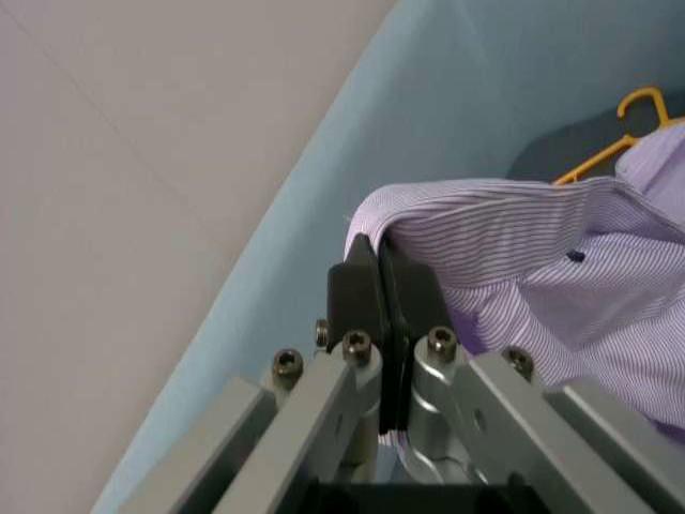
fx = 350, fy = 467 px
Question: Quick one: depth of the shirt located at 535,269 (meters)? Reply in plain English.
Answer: Looking through the camera, the shirt located at 535,269 is about 0.176 meters away.

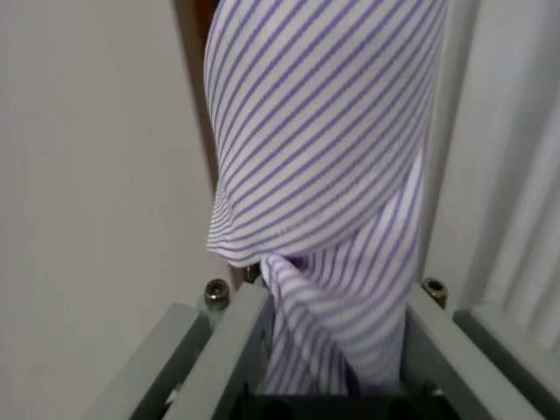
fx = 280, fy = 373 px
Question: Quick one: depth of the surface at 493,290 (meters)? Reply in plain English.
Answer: Looking through the camera, the surface at 493,290 is about 0.405 meters away.

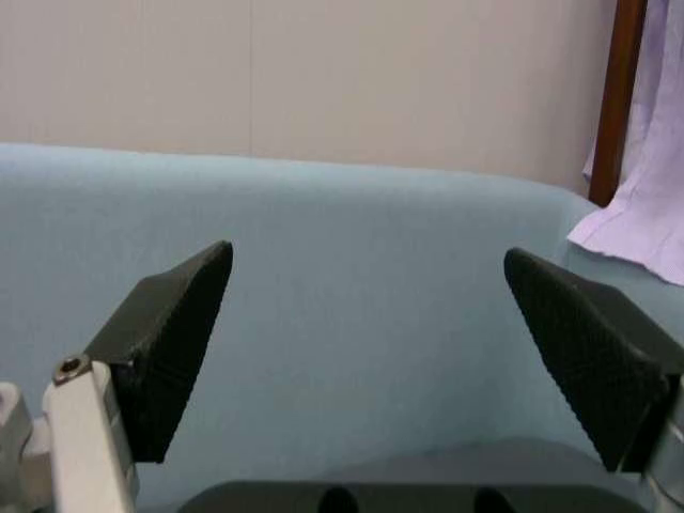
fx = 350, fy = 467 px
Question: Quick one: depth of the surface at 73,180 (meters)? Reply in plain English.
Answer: Looking through the camera, the surface at 73,180 is about 0.481 meters away.

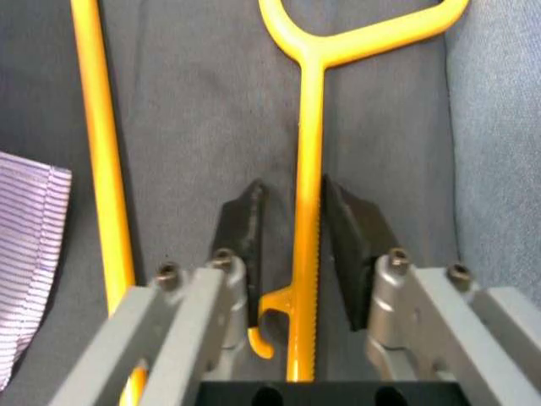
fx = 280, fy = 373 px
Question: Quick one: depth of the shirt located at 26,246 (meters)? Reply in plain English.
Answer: Looking through the camera, the shirt located at 26,246 is about 0.136 meters away.

